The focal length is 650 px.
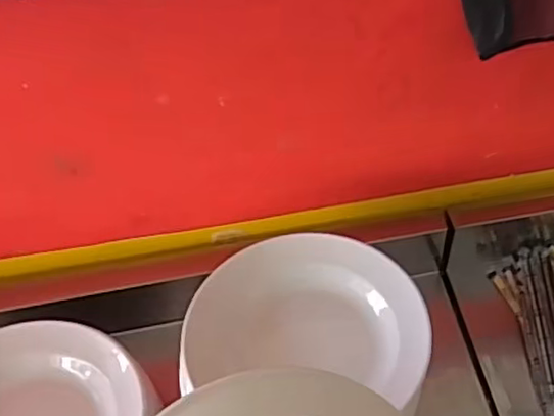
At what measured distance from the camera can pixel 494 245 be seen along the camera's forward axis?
0.851 metres

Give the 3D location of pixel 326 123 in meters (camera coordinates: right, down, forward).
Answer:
(0.054, -0.084, 0.673)

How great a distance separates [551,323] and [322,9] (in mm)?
460

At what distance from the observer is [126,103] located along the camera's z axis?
620mm

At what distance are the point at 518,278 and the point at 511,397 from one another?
6.23 inches

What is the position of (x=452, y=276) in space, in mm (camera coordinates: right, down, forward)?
(244, 95, 871)

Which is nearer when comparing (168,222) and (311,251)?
(311,251)

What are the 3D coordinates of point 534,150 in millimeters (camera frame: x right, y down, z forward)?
(305, -68, 745)

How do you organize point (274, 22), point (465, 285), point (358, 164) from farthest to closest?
point (465, 285) > point (358, 164) > point (274, 22)

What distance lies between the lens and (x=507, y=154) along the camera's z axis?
0.742m

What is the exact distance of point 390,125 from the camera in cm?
68.3

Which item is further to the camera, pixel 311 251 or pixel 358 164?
pixel 358 164

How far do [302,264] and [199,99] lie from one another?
17.6cm

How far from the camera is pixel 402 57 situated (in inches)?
24.65

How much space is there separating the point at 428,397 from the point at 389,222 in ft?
0.742

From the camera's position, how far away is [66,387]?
0.668m

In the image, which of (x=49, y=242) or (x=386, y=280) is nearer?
(x=386, y=280)

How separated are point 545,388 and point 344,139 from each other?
1.215ft

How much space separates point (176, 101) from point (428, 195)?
336mm

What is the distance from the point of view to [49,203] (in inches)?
28.24

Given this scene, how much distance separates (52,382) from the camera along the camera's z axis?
2.195ft

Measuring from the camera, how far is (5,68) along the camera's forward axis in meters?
0.587

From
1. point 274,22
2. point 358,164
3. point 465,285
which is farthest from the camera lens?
point 465,285
